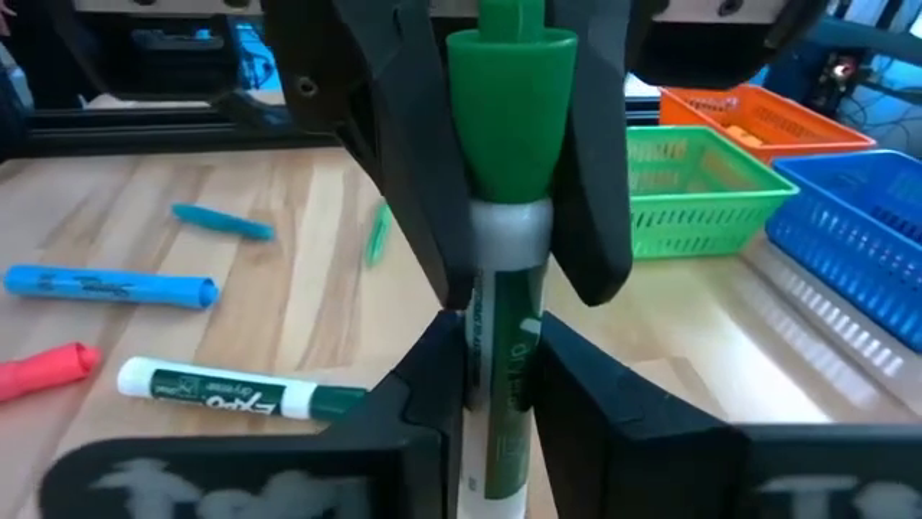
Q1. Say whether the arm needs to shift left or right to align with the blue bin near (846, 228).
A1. Right.

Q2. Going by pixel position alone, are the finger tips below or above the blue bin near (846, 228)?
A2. Below.

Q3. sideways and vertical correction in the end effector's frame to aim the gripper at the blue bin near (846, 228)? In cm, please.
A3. 22.7 centimetres right; 2.9 centimetres down.

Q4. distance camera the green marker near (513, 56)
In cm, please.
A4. 6.3 centimetres.

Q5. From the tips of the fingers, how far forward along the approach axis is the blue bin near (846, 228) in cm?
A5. 17.7 centimetres.

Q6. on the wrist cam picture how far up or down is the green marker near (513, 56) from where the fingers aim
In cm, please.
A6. 5.8 centimetres up.

